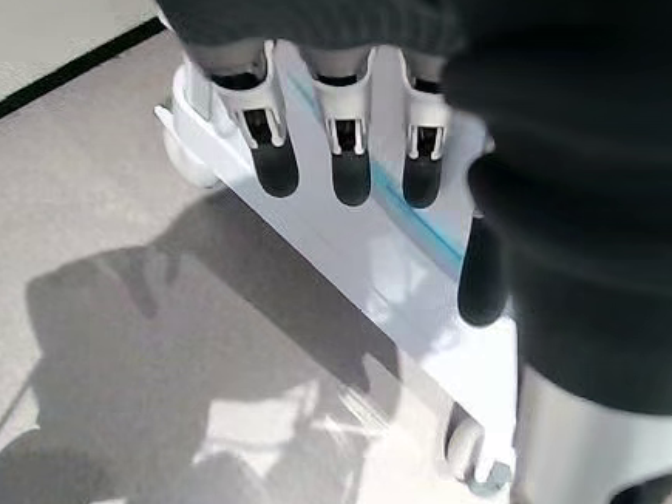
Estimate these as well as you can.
The spot at <124, 95> lies at roughly 0.686 metres from the camera.
The direct distance between the spot at <124, 95> and the spot at <229, 475> works out to 0.509 metres.
The distance from the spot at <193, 268> to the spot at <133, 489> is 0.274 metres.
Between the spot at <53, 187> and the spot at <155, 30>, the one that lies farther from the camera is the spot at <155, 30>.
The z-distance from the camera to the spot at <229, 475> is 0.562 metres.
